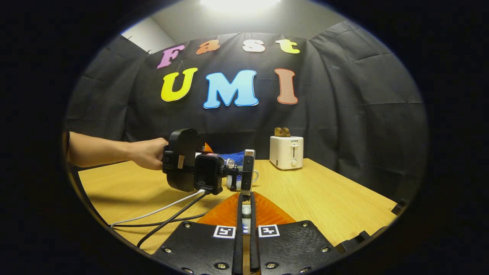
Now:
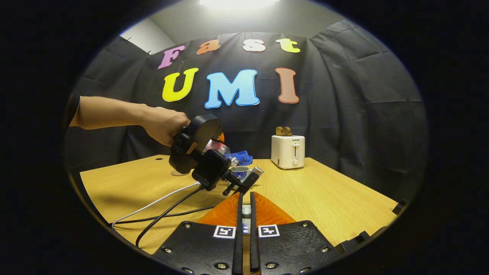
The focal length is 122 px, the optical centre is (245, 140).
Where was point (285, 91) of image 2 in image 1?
[284, 92]
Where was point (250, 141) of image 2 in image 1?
[249, 141]
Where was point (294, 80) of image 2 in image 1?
[293, 81]
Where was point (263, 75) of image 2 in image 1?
[262, 75]
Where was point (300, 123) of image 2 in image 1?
[298, 124]
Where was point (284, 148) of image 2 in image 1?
[283, 149]
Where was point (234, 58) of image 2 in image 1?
[233, 58]
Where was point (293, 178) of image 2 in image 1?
[292, 178]
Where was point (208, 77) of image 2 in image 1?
[207, 77]
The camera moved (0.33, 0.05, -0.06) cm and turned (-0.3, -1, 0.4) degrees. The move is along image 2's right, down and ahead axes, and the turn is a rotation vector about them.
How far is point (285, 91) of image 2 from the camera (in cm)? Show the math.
Same point in image 1: (284, 92)
Lens distortion: too large to triangulate
Estimated depth ≈ 71.2 cm
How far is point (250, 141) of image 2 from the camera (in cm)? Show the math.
Same point in image 1: (249, 141)
Lens distortion: small
Corrected for the turn = (249, 141) rotated by (0.3, 1, -0.4) degrees = (251, 140)
Shift in x = 251 − 250 = 1 px, too small to triangulate
Estimated depth ≈ 74.7 cm
